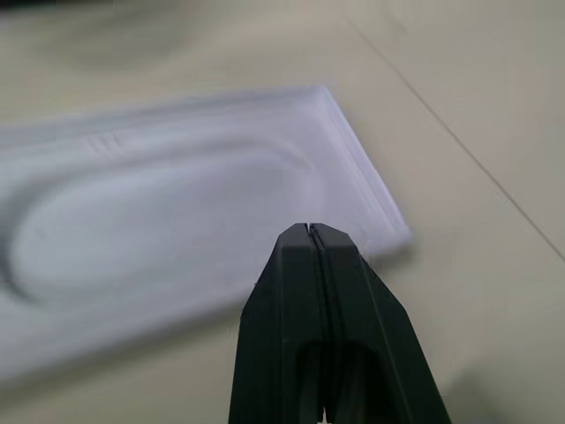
Report the depth value at point (516,193).
Answer:
21.3 cm
Distance from camera: which is greater, point (206,145) or point (244,324)?
Answer:
Point (206,145)
distance from camera to point (84,209)?
Answer:
15.4 cm
Given point (258,174) and point (166,322), return the one farther from the camera.
Answer:
Point (258,174)
What's the depth of point (331,375) in this frame?
Answer:
6.1 cm
